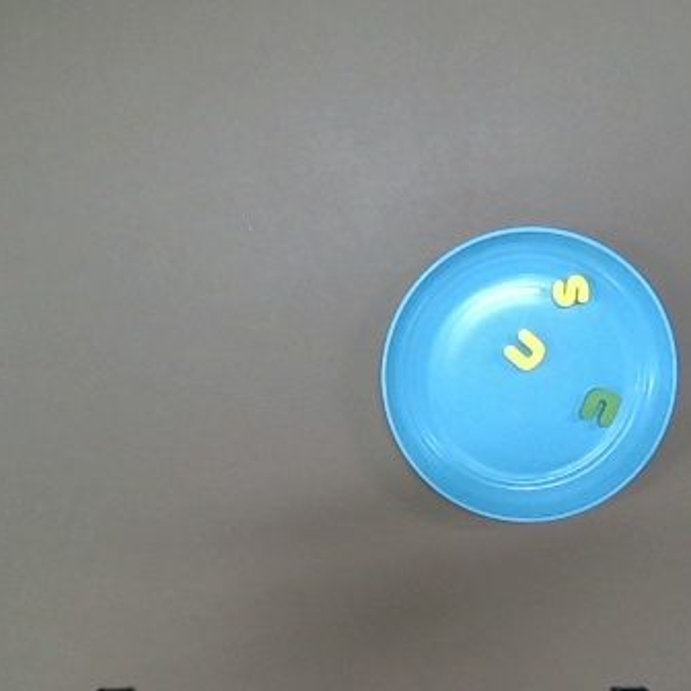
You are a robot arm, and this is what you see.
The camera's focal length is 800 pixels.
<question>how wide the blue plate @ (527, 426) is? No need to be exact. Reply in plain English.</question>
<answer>Around 8 inches, I'd say.</answer>
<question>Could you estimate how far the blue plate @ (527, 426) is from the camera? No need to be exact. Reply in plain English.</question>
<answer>Estimated at 22 inches.</answer>
